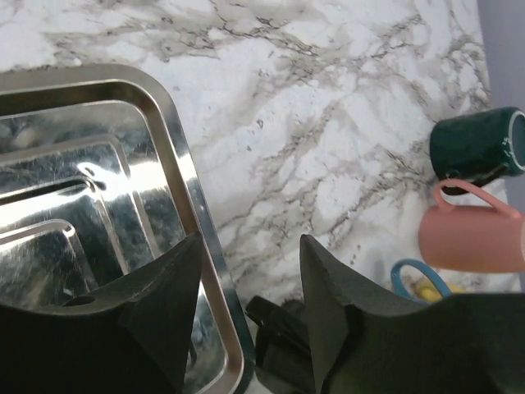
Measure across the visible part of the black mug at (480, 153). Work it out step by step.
Real size ~ 8.6 cm
Edges: (473, 114), (487, 183)
Apparent size = sqrt((487 - 473)**2 + (183 - 114)**2) = 70 px
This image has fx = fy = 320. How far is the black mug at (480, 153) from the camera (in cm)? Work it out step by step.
Depth = focal length * real size / apparent size = 320 * 8.6 / 70 = 39.3 cm
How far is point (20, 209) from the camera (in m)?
0.185
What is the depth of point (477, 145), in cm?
37.3
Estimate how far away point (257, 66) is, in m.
0.277
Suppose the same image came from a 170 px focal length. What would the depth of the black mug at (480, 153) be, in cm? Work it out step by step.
Depth = focal length * real size / apparent size = 170 * 8.6 / 70 = 20.9 cm
